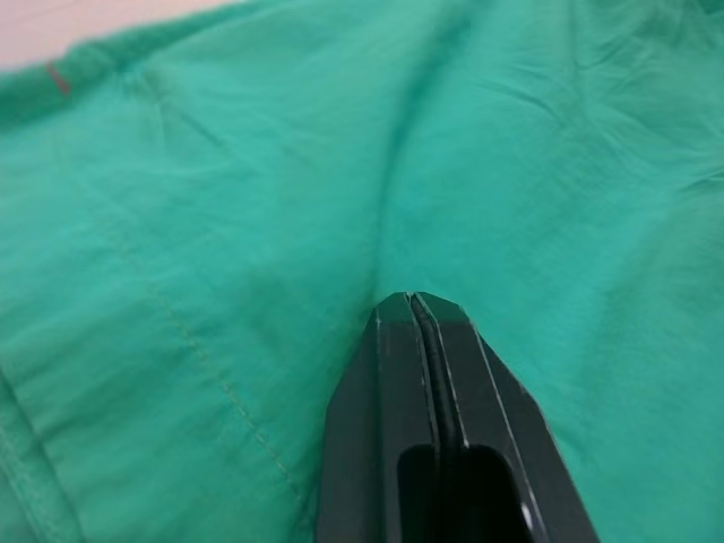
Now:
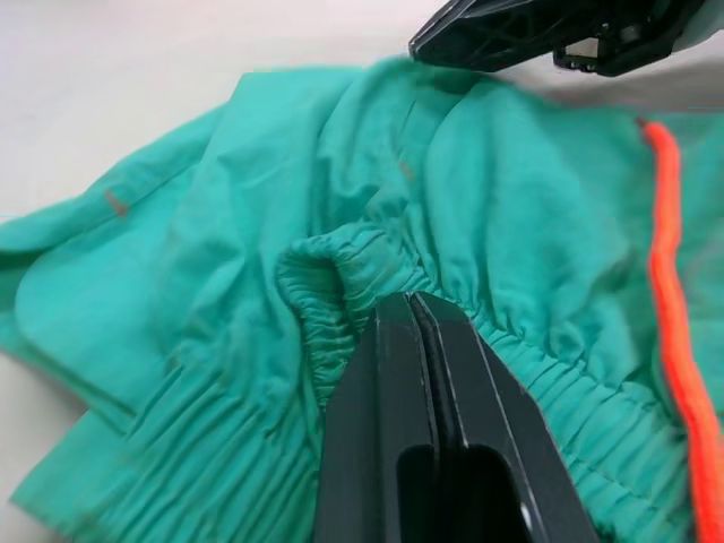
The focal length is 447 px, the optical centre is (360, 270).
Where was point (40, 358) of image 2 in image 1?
out of view
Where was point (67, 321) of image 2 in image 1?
out of view
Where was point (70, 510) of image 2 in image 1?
out of view
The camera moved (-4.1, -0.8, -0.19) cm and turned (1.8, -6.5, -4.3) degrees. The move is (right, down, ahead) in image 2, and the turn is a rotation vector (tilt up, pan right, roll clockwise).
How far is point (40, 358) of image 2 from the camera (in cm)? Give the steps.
Same point in image 1: out of view, so can't triangulate
Estimated depth: about 9.8 cm
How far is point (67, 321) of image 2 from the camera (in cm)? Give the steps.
Same point in image 1: out of view, so can't triangulate
Estimated depth: about 10.2 cm
